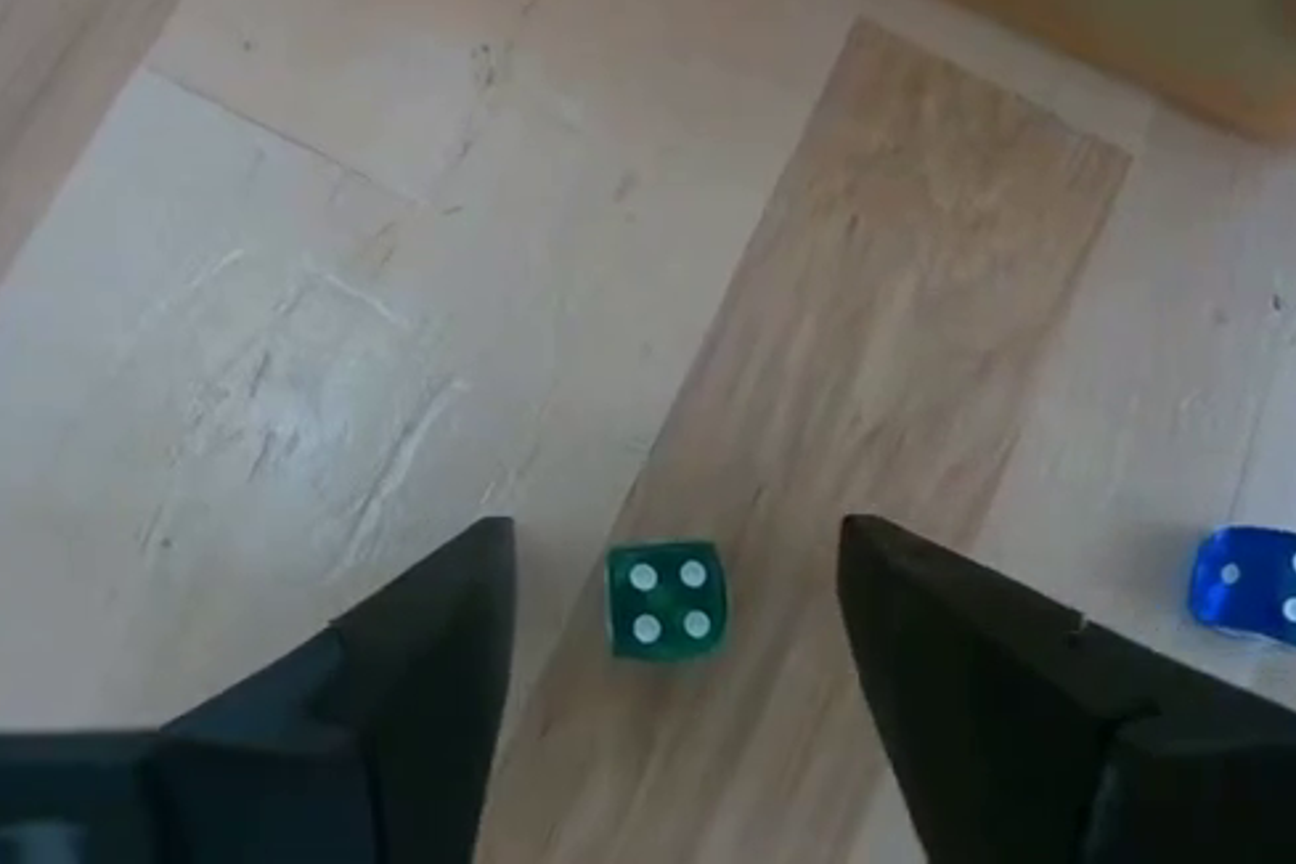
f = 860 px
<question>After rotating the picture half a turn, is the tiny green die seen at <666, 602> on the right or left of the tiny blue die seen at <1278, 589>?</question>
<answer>right</answer>
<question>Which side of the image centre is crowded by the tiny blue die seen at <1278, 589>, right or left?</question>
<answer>right</answer>
